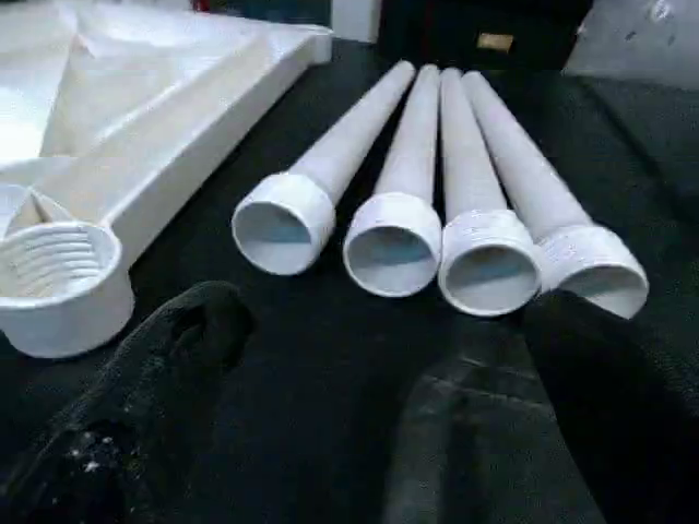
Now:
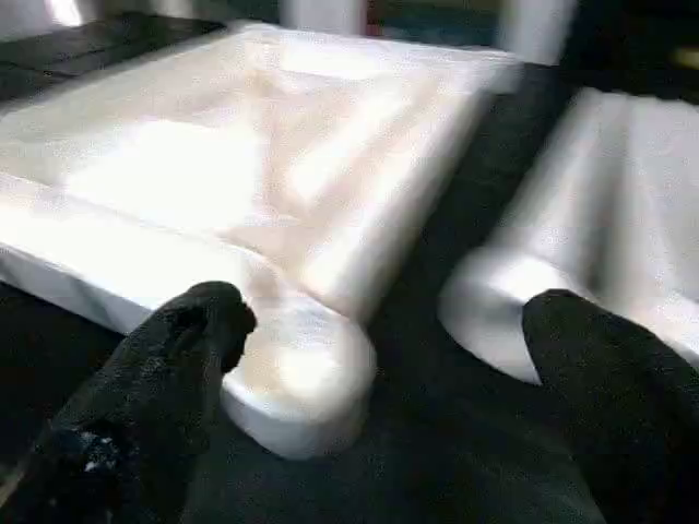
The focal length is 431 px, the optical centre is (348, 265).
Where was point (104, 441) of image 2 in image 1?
on the gripper
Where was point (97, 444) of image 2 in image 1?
on the gripper
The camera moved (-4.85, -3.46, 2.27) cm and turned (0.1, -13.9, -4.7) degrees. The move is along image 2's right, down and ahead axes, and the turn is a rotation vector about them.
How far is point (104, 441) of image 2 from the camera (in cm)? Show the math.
Match in image 1: it moves with the camera, so can't triangulate
Depth by eye ≈ 5.8 cm
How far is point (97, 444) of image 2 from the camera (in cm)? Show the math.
Match in image 1: it moves with the camera, so can't triangulate
Depth by eye ≈ 5.7 cm
